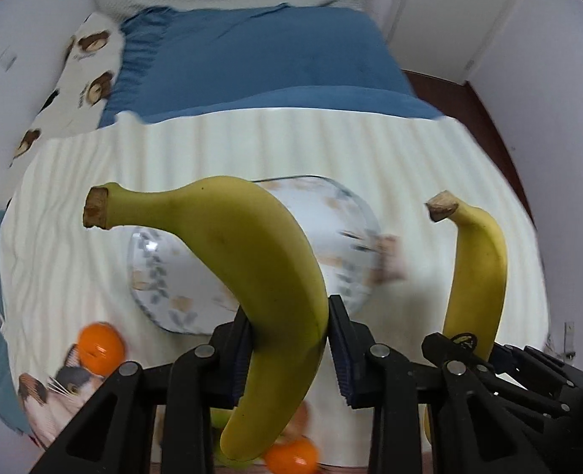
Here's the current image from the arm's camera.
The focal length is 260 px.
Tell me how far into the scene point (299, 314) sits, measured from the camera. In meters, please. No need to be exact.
It's roughly 0.09 meters from the lens.
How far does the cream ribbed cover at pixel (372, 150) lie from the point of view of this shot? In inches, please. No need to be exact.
It's 12 inches away.
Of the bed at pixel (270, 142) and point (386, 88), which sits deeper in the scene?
Point (386, 88) lies farther out.
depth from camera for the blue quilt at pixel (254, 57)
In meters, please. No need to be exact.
Looks like 0.78 meters.
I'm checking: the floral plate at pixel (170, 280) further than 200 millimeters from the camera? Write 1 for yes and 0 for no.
1
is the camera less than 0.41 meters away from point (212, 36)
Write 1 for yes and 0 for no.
0
